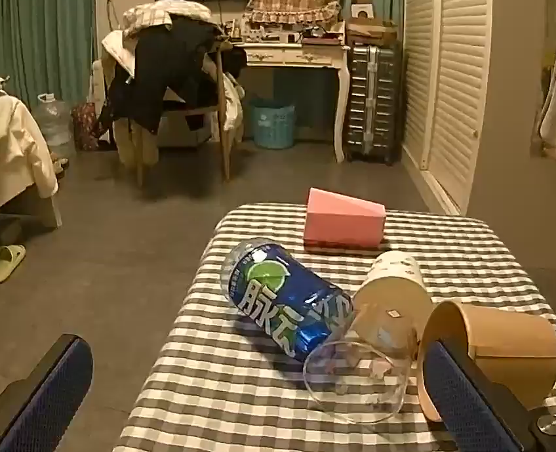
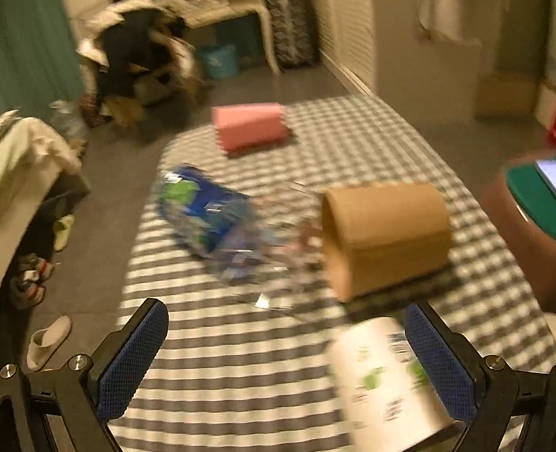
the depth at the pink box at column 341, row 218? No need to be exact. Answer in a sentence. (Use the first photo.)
The distance from the camera to the pink box at column 341, row 218 comes out to 18 inches.

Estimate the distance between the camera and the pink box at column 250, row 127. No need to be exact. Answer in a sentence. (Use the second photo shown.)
In camera coordinates, the pink box at column 250, row 127 has a depth of 15 inches.

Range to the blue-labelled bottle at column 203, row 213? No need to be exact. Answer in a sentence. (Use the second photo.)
The image puts the blue-labelled bottle at column 203, row 213 at a depth of 9 inches.

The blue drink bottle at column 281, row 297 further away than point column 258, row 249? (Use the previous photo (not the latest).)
no

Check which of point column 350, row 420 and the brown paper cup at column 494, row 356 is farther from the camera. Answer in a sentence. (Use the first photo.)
Of point column 350, row 420 and the brown paper cup at column 494, row 356, the more distant from the viewpoint is point column 350, row 420.

